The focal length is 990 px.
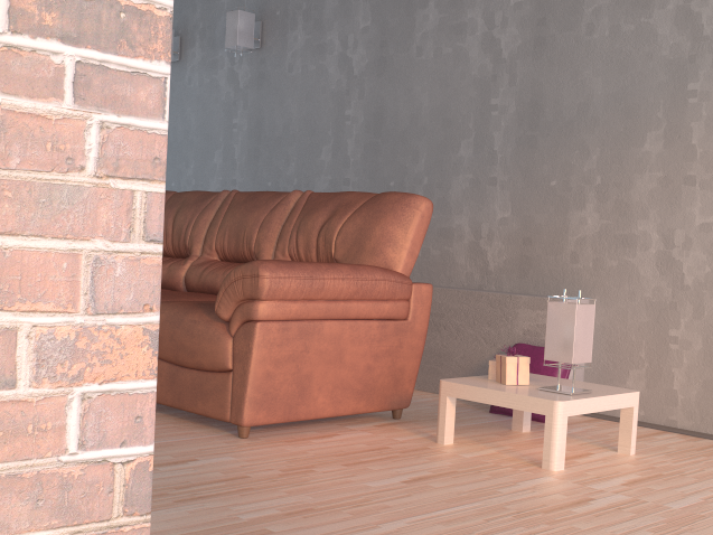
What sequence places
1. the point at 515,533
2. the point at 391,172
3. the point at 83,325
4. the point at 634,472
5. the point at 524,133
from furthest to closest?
the point at 391,172, the point at 524,133, the point at 634,472, the point at 515,533, the point at 83,325

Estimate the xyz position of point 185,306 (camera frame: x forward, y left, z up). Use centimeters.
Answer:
(391, 67, -15)

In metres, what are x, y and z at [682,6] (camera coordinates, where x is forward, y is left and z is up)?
(4.27, -1.39, 1.11)

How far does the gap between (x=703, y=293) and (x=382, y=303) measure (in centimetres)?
138

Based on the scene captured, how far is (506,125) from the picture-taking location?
16.1ft

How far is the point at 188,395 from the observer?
379 centimetres

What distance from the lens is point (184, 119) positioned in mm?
6872

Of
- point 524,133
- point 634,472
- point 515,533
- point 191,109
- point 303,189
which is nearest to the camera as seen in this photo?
point 515,533

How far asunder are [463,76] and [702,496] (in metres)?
2.69

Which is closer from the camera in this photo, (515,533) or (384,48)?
(515,533)

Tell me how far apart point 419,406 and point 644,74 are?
1.79m

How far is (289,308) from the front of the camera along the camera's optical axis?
3.59m

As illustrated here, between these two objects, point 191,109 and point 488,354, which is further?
point 191,109

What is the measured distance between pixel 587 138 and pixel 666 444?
147cm

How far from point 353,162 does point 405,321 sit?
6.01 ft

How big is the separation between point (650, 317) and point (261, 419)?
5.96ft

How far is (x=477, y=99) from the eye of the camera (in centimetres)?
505

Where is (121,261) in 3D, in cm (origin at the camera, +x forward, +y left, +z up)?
(87, 21, 1)

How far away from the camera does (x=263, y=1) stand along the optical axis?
629 centimetres

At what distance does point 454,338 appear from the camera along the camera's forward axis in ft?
16.0

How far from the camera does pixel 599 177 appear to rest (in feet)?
14.9

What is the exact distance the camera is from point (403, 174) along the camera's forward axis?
5.40 m

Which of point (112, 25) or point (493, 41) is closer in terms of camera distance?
point (112, 25)
